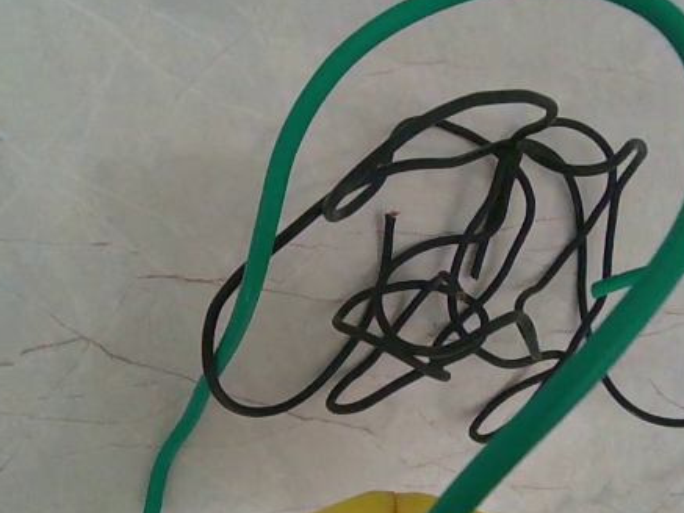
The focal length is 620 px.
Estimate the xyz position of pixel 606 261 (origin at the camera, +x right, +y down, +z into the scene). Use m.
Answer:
(0.060, 0.001, 0.136)

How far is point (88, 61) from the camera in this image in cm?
11.1

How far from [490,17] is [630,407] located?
91 millimetres

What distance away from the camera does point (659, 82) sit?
137 millimetres

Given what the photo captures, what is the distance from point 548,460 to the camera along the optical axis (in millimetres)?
137

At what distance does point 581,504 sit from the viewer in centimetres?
14.0

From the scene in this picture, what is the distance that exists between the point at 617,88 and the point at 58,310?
0.123 meters

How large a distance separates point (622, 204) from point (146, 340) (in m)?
0.106

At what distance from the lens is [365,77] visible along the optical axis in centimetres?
12.2

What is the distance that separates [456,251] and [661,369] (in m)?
0.063

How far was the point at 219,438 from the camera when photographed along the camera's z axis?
120 millimetres

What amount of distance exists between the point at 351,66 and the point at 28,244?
0.217 ft

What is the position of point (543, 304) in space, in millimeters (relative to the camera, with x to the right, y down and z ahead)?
(45, 11, 134)

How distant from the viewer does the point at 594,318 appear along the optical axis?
0.449ft

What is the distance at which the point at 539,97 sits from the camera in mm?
129

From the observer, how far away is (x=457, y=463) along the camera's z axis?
13.2 cm

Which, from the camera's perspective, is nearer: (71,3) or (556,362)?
(71,3)

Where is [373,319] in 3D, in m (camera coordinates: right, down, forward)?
(0.007, 0.013, 0.125)

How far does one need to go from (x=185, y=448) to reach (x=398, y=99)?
0.080 m

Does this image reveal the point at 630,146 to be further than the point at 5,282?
Yes
